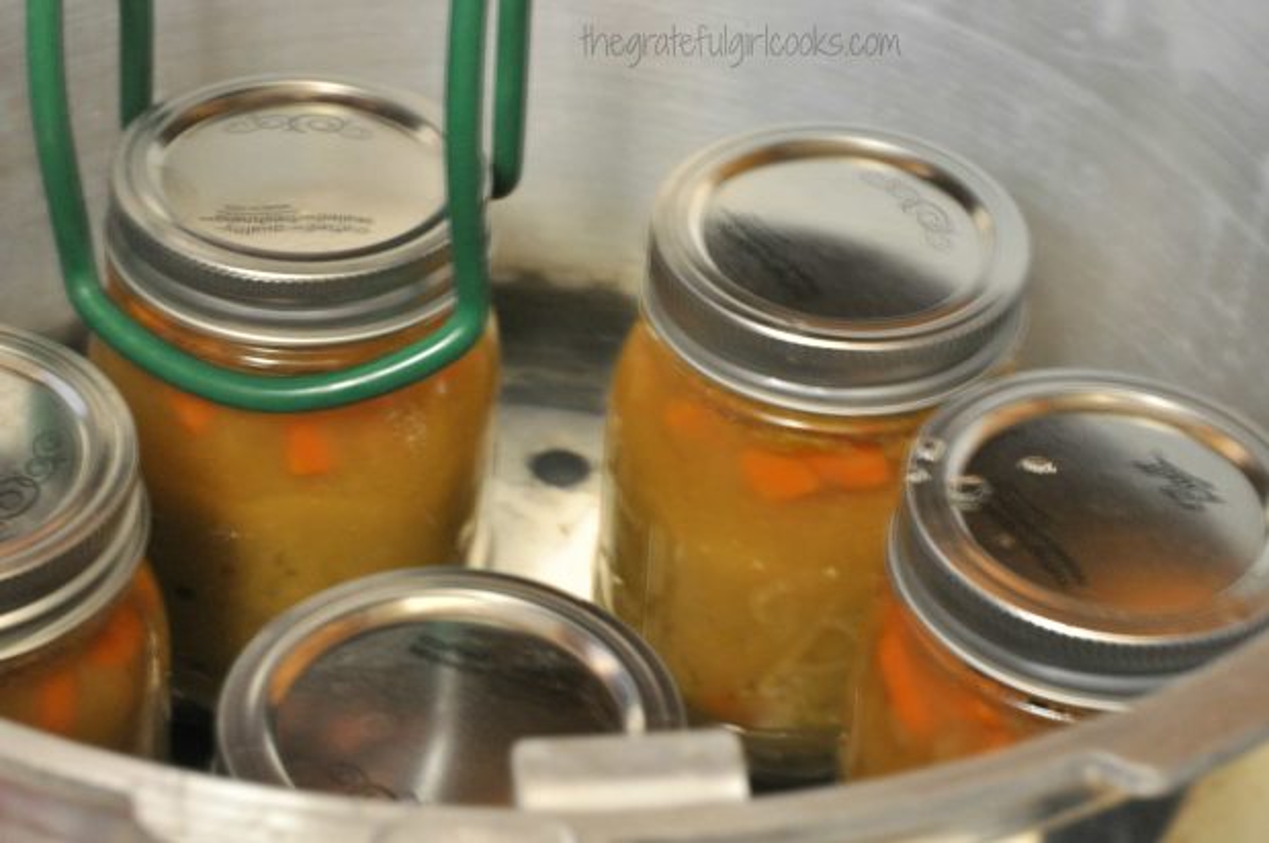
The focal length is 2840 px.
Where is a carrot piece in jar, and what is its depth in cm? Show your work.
Location: (903, 682)
Edge pixels: (887, 618), (924, 739)
Span in the image = √((924 - 887)² + (739 - 618)²) = 127 px
Real span ≈ 2.1 cm
Depth = focal length × real span / span in the image = 2840 × 2.1 / 127 = 47.0 cm
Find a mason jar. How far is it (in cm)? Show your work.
Location: (789, 410)
Edge pixels: (703, 717), (868, 134)
Span in the image = √((868 - 703)² + (717 - 134)²) = 606 px
Real span ≈ 11.5 cm
Depth = focal length × real span / span in the image = 2840 × 11.5 / 606 = 53.9 cm
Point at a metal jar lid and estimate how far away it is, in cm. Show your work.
Location: (430, 686)
Edge pixels: (217, 711), (655, 661)
Span in the image = √((655 - 217)² + (711 - 661)²) = 441 px
Real span ≈ 7.4 cm
Depth = focal length × real span / span in the image = 2840 × 7.4 / 441 = 47.7 cm
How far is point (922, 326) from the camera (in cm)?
51.9
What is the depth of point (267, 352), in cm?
52.1
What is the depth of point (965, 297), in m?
0.529
